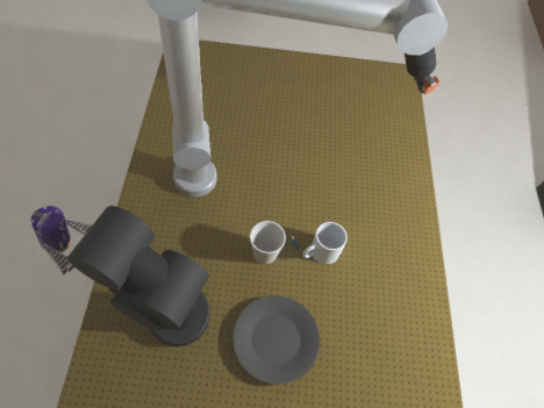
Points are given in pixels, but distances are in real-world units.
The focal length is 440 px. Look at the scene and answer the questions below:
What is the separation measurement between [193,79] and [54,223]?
1.329ft

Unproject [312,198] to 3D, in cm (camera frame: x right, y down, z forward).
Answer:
(11.3, -1.6, 125.1)

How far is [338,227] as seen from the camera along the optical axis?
1118 millimetres

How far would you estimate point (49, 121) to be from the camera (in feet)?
7.731

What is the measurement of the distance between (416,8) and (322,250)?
0.571 metres

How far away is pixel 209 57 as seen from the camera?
150.2 cm

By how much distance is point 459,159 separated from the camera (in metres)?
2.456

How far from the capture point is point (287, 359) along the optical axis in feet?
3.342

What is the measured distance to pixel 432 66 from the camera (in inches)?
36.84

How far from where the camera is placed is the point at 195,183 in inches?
47.32

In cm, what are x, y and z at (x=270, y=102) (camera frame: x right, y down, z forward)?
(-0.6, -32.4, 142.0)

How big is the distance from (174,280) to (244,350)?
0.279m

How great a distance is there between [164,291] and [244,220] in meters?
0.403

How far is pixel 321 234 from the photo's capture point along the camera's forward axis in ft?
3.811

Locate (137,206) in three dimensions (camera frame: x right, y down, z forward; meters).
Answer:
(-0.362, 0.007, 1.191)

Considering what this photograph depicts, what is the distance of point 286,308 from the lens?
1.071 metres
